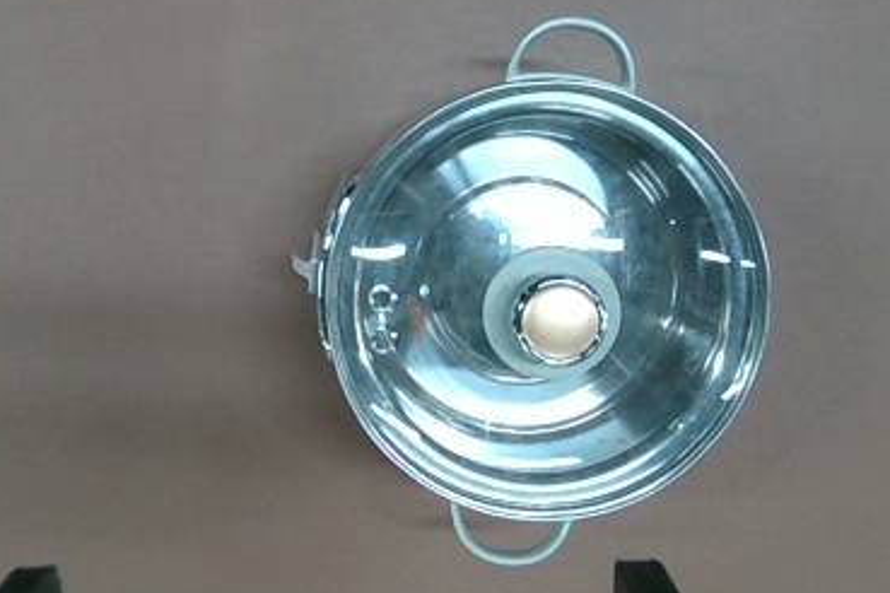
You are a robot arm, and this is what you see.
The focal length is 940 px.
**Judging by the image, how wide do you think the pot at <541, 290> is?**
24.3cm

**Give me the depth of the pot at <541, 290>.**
44.8cm

